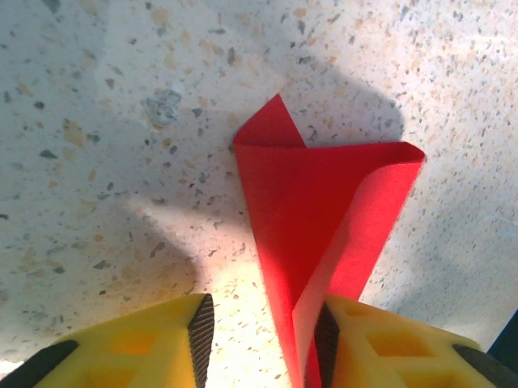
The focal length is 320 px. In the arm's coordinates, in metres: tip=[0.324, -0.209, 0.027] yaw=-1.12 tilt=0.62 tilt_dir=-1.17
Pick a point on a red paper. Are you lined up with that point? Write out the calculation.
Red paper: pixel (324, 205)
Spot straight below the gripper: (235, 277)
Gap right in the image ≈ 0.024 m
Gap up in the image ≈ 0.026 m
Image right, in the arm's axes = (cos(yaw), sin(yaw)) = (cos(-1.12), sin(-1.12)) = (0.436, -0.900)
Image up, in the arm's axes = (-sin(yaw), cos(yaw)) = (0.900, 0.436)
Move = gap right × image right + gap up × image up = 0.024 × (0.436, -0.900) + 0.026 × (0.900, 0.436) = (0.034, -0.010) m
Target = tip + move = (0.324, -0.209) + (0.034, -0.010) = (0.358, -0.219) m
Length of the move = √(0.034² + (-0.010)²) = 0.035 m
Lined up (within 0.02 m)? 0.035 ≥ 0.02, so no
